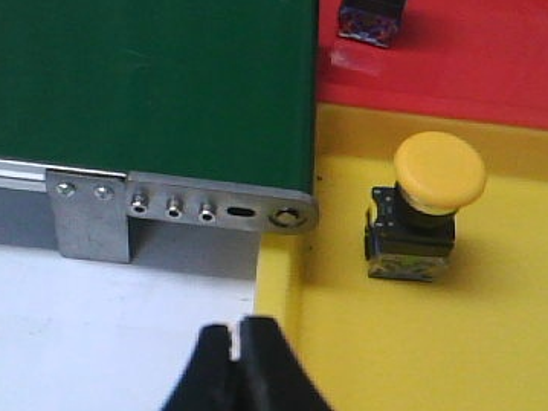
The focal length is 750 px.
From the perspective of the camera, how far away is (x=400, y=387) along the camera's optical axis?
340 millimetres

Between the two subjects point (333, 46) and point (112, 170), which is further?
point (333, 46)

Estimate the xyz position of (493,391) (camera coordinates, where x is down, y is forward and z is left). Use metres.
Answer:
(0.082, 0.344, -0.097)

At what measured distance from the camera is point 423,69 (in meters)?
0.452

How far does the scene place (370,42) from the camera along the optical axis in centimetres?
45.7

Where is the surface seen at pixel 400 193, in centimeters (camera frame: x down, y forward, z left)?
(-0.5, 32.3, -5.4)

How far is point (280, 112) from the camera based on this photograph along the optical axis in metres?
0.332

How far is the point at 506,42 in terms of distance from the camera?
47.2cm

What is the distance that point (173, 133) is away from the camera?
318mm

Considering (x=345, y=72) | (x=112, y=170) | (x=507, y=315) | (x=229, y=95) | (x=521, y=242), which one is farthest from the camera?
(x=345, y=72)

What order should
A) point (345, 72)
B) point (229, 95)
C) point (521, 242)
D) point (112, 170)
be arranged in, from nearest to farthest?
point (112, 170), point (229, 95), point (521, 242), point (345, 72)

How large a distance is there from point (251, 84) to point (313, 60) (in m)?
0.036

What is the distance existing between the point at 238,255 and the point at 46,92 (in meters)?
0.120

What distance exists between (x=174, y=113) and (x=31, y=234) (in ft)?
0.327

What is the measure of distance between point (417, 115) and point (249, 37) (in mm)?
99

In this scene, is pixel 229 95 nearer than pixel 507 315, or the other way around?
pixel 229 95

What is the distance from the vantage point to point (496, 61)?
46.1cm

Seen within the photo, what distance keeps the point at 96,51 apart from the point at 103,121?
0.041m

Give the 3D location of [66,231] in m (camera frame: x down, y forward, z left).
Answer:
(0.012, 0.336, 0.094)

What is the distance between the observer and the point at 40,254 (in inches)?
14.03

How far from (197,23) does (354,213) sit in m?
0.124

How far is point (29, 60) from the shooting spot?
1.085ft

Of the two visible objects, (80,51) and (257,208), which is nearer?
(257,208)
